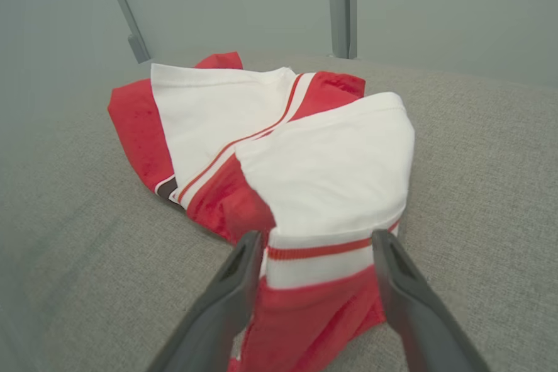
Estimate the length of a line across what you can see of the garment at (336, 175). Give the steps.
Actual span ~ 13.4 cm
Edges: (211, 230), (412, 143)
Span in the image = sqrt((412 - 211)**2 + (230 - 143)**2) = 219 px
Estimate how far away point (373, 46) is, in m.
0.665
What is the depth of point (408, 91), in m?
0.309
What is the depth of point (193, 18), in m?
0.903
